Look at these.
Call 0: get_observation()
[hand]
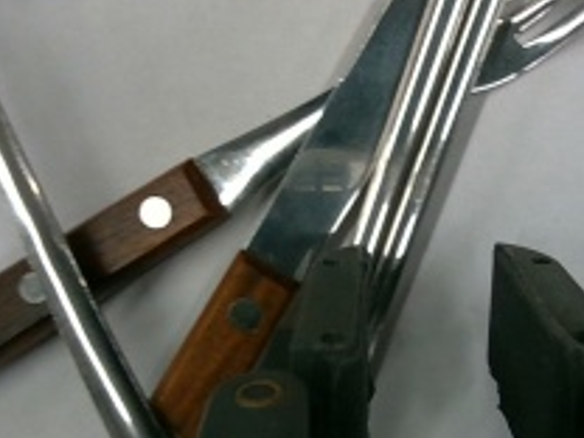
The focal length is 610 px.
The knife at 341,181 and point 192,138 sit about 0.033m from each other.
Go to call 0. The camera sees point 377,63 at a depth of 0.116m.
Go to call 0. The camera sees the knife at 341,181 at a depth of 0.115m.
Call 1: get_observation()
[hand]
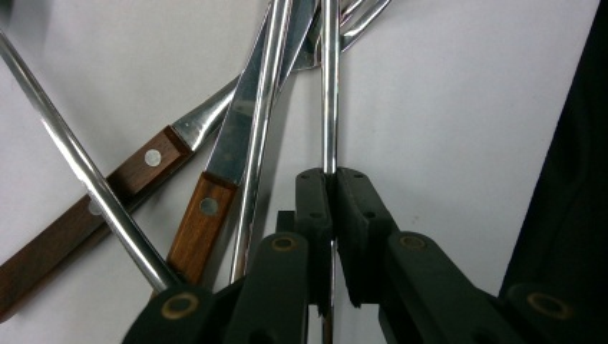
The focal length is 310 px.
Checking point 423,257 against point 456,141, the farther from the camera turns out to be point 456,141.
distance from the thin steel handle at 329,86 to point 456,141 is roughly 0.048m
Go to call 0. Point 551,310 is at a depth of 0.073m.
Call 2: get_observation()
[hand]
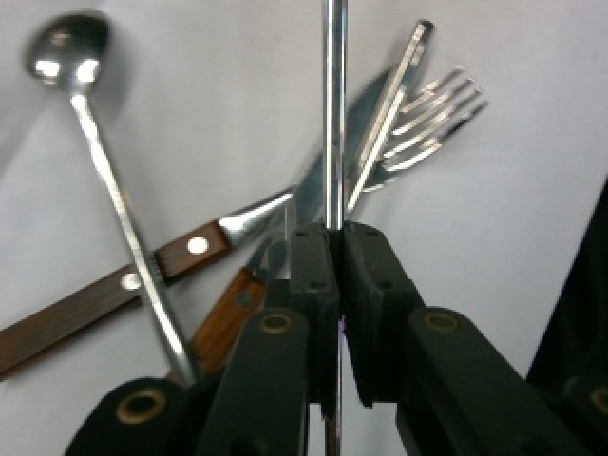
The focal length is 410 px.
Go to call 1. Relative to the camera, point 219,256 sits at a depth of 0.112m.
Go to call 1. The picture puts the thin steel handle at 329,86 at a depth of 0.107m.
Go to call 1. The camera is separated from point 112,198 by 0.101m.
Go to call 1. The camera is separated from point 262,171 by 0.112m.
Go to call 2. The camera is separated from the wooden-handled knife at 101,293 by 0.148m.
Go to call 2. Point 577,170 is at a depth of 0.162m.
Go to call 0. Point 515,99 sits 0.117m from the camera.
